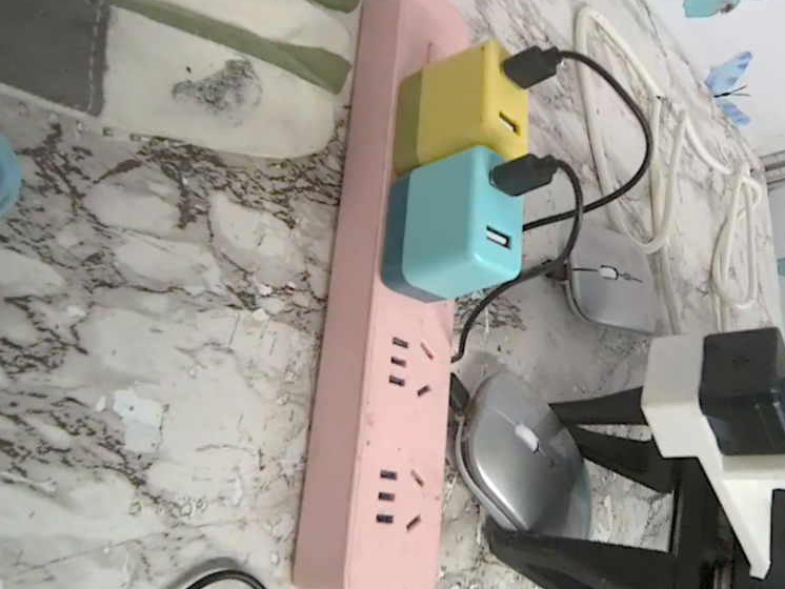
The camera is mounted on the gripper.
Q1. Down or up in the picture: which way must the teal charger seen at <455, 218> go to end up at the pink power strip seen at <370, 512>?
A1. down

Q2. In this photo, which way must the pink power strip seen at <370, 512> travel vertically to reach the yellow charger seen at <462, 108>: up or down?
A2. up

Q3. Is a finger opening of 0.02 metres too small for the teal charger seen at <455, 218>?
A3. yes

